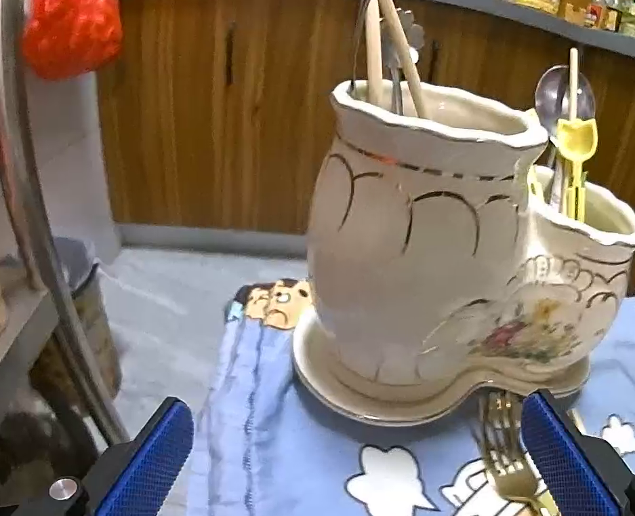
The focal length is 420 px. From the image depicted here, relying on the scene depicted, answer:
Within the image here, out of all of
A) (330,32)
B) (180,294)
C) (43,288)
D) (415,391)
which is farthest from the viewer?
(180,294)

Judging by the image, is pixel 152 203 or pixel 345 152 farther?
pixel 152 203

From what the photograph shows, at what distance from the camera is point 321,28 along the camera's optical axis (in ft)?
2.74

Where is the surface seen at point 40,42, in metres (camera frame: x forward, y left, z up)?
(0.545, 0.497, 0.384)

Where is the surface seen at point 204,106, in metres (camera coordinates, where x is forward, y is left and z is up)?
(0.946, 0.279, 0.369)

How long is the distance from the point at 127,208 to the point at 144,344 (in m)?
0.42

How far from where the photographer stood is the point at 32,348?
1.003ft

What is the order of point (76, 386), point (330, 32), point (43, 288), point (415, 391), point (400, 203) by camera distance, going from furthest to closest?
point (330, 32) > point (76, 386) > point (43, 288) > point (415, 391) > point (400, 203)

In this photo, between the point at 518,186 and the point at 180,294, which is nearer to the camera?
the point at 518,186

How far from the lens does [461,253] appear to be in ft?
0.44

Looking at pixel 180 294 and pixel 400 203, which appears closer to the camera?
pixel 400 203

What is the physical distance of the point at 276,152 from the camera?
101.2 cm

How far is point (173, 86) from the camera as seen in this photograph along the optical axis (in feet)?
3.01

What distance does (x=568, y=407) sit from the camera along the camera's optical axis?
209mm

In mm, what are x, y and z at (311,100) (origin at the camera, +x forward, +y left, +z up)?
(935, 20, 369)

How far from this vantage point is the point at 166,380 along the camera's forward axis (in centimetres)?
82.9

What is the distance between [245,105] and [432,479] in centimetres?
93.0

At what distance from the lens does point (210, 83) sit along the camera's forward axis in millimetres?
913

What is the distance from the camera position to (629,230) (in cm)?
16.7

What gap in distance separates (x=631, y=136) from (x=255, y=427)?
848mm

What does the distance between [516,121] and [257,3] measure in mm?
858

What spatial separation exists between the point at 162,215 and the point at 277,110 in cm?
44.6

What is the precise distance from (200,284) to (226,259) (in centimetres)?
12.9
